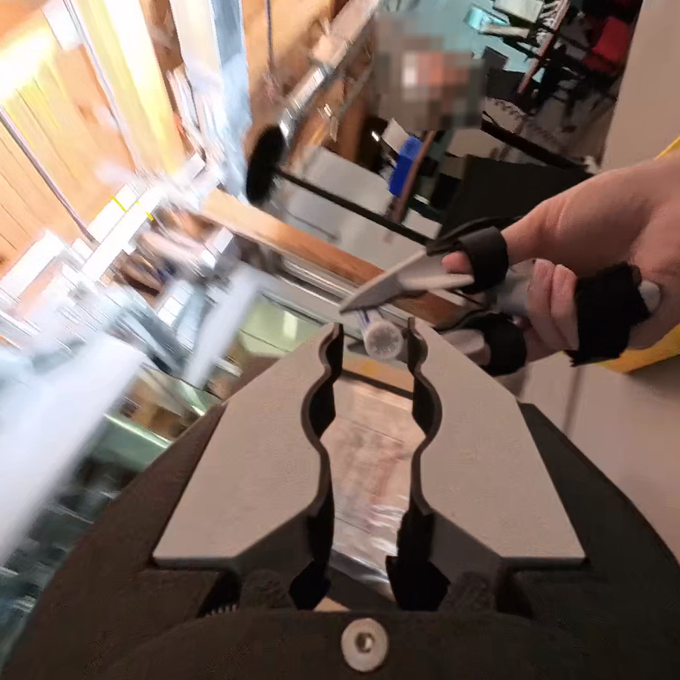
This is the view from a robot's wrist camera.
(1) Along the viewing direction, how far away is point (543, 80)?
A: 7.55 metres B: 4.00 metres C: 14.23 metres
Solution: B
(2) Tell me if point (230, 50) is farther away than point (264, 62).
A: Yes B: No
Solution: B
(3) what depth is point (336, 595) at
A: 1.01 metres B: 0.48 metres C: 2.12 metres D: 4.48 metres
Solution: B
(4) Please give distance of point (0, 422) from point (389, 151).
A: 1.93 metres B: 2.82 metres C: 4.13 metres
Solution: B
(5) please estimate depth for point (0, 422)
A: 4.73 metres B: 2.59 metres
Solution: B
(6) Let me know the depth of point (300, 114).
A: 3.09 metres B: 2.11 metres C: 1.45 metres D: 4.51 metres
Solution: D
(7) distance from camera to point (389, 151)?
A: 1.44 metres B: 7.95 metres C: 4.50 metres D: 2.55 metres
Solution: D
